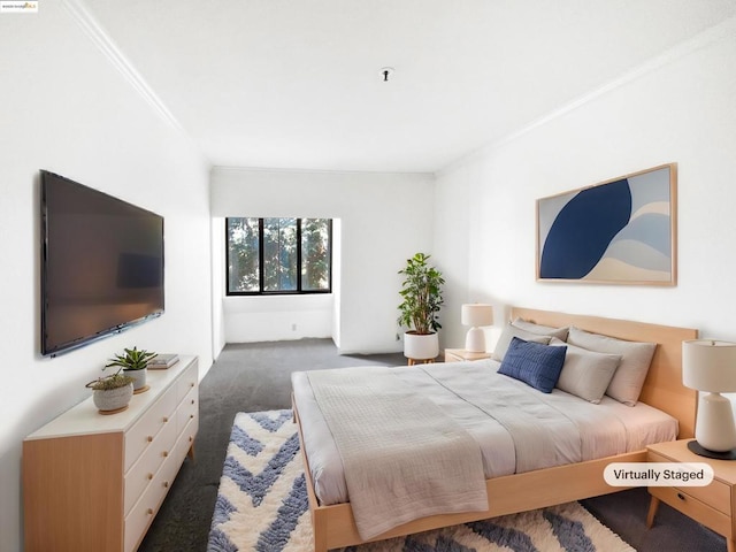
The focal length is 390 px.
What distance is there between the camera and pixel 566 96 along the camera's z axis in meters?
3.00

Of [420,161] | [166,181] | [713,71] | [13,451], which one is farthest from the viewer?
[420,161]

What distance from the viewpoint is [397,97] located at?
3045 millimetres

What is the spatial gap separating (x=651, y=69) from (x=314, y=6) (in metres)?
2.17

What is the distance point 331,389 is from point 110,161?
199cm

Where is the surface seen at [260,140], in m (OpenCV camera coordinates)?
(-1.15, -1.45, 4.14)

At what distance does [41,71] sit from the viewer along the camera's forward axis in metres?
1.67

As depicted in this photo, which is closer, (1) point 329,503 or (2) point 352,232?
(1) point 329,503

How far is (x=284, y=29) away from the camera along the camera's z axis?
2152 mm

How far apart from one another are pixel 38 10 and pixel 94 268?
1151mm

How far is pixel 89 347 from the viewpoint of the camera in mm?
2064

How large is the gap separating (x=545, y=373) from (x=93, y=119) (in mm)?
3187

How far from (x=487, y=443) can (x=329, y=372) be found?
147cm

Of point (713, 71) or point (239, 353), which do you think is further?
point (239, 353)

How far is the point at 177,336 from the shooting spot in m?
3.60

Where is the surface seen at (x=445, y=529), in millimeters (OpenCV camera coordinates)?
(410, 1338, 2043)

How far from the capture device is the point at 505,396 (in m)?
2.56

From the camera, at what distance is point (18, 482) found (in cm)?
156

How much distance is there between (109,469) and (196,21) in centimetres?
221

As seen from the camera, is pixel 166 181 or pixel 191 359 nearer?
pixel 191 359

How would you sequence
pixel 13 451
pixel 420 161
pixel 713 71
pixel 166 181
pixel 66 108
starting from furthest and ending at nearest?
pixel 420 161 > pixel 166 181 > pixel 713 71 > pixel 66 108 > pixel 13 451

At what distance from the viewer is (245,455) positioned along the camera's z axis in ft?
8.98

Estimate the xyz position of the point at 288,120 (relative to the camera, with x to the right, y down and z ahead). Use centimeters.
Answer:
(-73, -142, 353)
